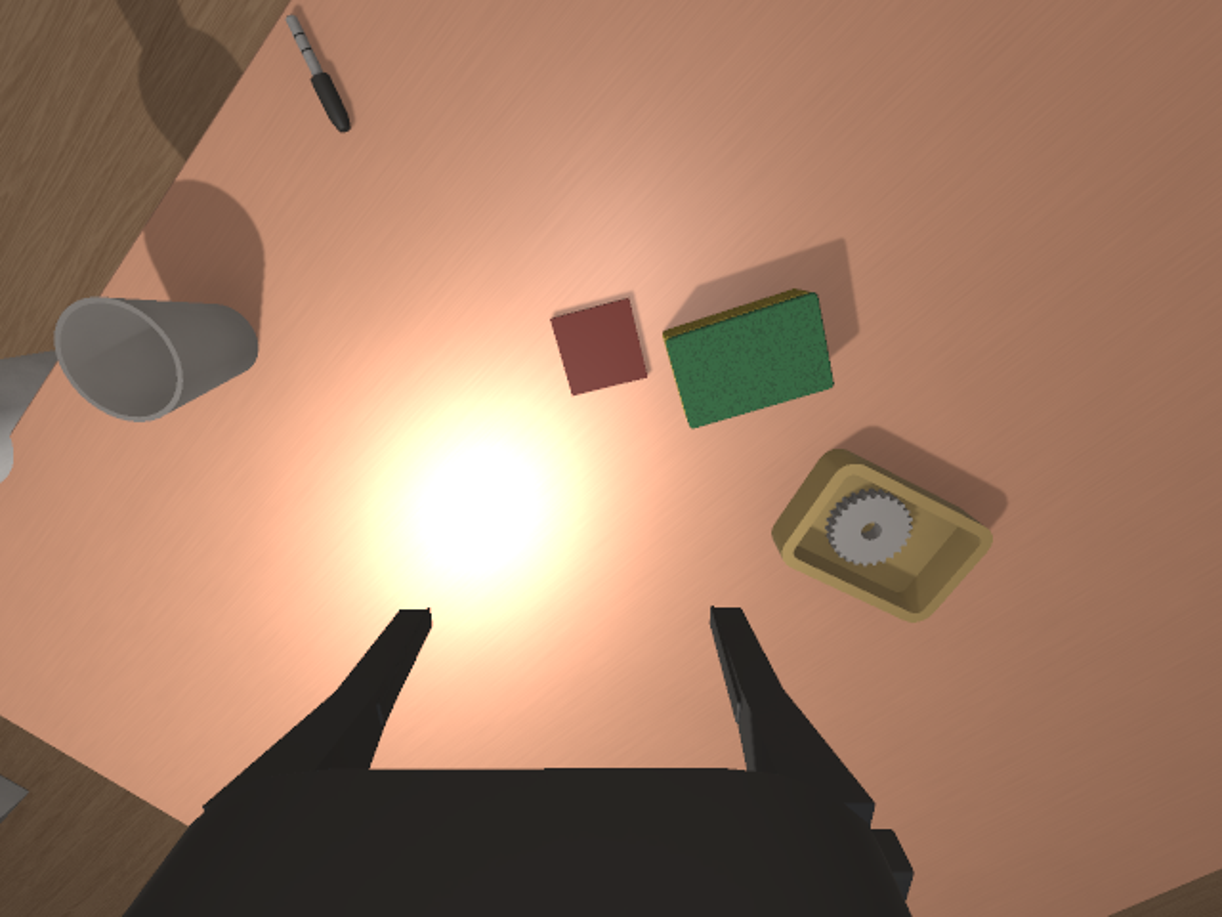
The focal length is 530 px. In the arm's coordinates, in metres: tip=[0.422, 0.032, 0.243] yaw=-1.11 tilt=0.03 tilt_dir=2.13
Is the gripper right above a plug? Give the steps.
Plug: pixel (319, 79)
Where the gripper would land: (609, 375)
Offset right in the image ≈ -0.159 m
Offset up in the image ≈ 0.168 m
Image right, in the arm's axes = (cos(yaw), sin(yaw)) = (cos(-1.11), sin(-1.11)) = (0.445, -0.896)
Image up, in the arm's axes = (-sin(yaw), cos(yaw)) = (0.896, 0.445)
Move = offset right × image right + offset up × image up = -0.159 × (0.445, -0.896) + 0.168 × (0.896, 0.445) = (0.080, 0.217) m
Target = tip + move = (0.422, 0.032) + (0.080, 0.217) = (0.502, 0.249) m
Distance to move = √(0.080² + 0.217²) = 0.231 m
Lined up (within 0.02 m)? 0.231 ≥ 0.02, so no
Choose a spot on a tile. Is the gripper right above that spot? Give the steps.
Tile: pixel (600, 346)
Where the gripper would land: (609, 375)
Offset right in the image ≈ -0.005 m
Offset up in the image ≈ 0.019 m
Image right, in the arm's axes = (cos(yaw), sin(yaw)) = (cos(-1.11), sin(-1.11)) = (0.445, -0.896)
Image up, in the arm's axes = (-sin(yaw), cos(yaw)) = (0.896, 0.445)
Move = offset right × image right + offset up × image up = -0.005 × (0.445, -0.896) + 0.019 × (0.896, 0.445) = (0.015, 0.013) m
Target = tip + move = (0.422, 0.032) + (0.015, 0.013) = (0.437, 0.045) m
Distance to move = √(0.015² + 0.013²) = 0.01985 m
Lined up (within 0.02 m)? 0.01985 < 0.02, so yes
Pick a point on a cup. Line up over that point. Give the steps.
Cup: pixel (142, 362)
Where the gripper would land: (609, 375)
Offset right in the image ≈ -0.285 m
Offset up in the image ≈ 0.017 m
Image right, in the arm's axes = (cos(yaw), sin(yaw)) = (cos(-1.11), sin(-1.11)) = (0.445, -0.896)
Image up, in the arm's axes = (-sin(yaw), cos(yaw)) = (0.896, 0.445)
Move = offset right × image right + offset up × image up = -0.285 × (0.445, -0.896) + 0.017 × (0.896, 0.445) = (-0.112, 0.263) m
Target = tip + move = (0.422, 0.032) + (-0.112, 0.263) = (0.310, 0.295) m
Distance to move = √((-0.112)² + 0.263²) = 0.286 m
Lined up before moving (within 0.02 m)? 0.286 ≥ 0.02, so no
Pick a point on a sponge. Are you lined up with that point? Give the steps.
Sponge: pixel (749, 358)
Where the gripper would land: (609, 375)
Offset right in the image ≈ 0.084 m
Offset up in the image ≈ 0.017 m
Image right, in the arm's axes = (cos(yaw), sin(yaw)) = (cos(-1.11), sin(-1.11)) = (0.445, -0.896)
Image up, in the arm's axes = (-sin(yaw), cos(yaw)) = (0.896, 0.445)
Move = offset right × image right + offset up × image up = 0.084 × (0.445, -0.896) + 0.017 × (0.896, 0.445) = (0.053, -0.068) m
Target = tip + move = (0.422, 0.032) + (0.053, -0.068) = (0.475, -0.036) m
Distance to move = √(0.053² + (-0.068)²) = 0.086 m
Lined up (within 0.02 m)? 0.086 ≥ 0.02, so no
